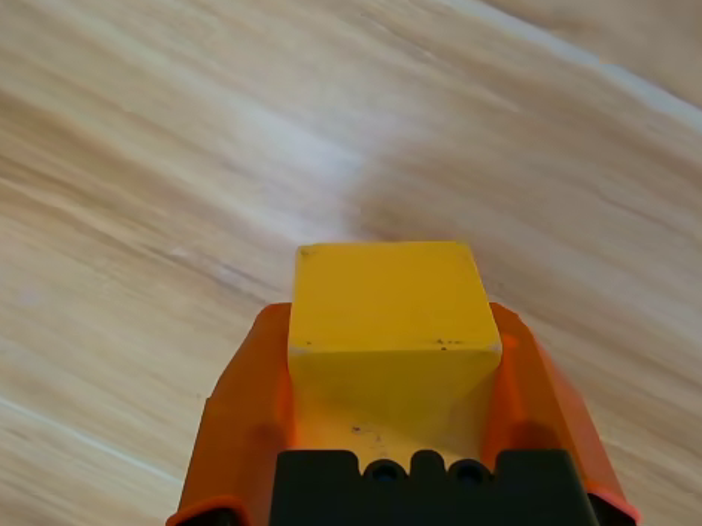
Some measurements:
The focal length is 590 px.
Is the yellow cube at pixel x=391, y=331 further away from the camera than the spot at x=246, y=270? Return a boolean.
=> false
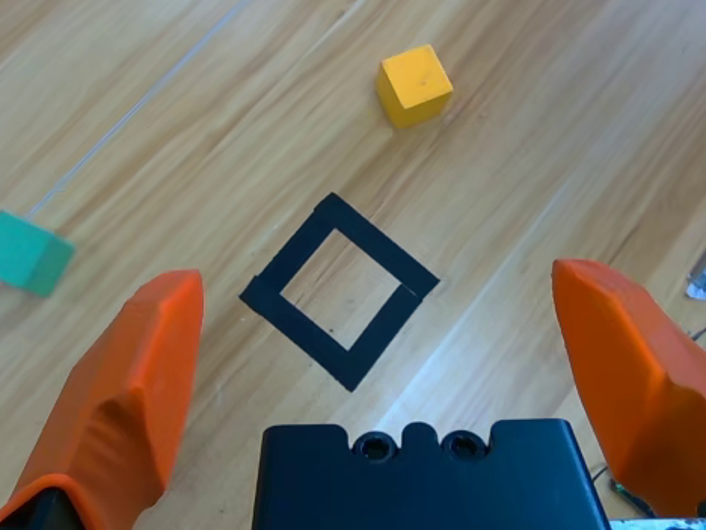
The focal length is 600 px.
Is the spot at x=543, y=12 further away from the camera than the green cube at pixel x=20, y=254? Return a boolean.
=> true
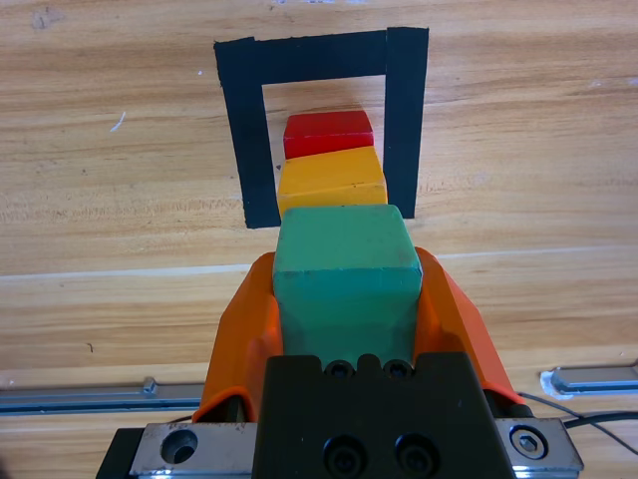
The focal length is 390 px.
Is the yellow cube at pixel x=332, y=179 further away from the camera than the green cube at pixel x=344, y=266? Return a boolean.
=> true
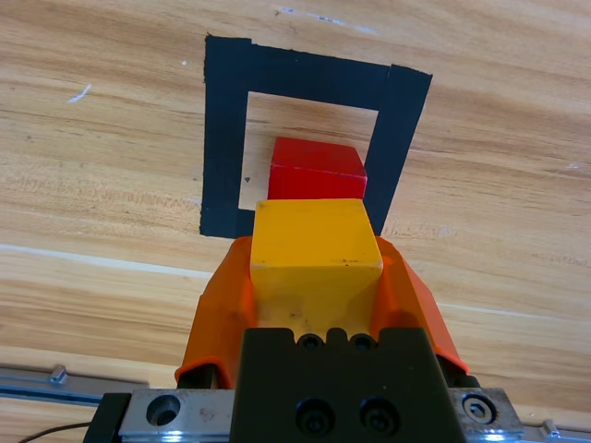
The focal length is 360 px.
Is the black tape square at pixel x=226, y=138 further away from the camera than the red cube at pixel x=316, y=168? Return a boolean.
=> true
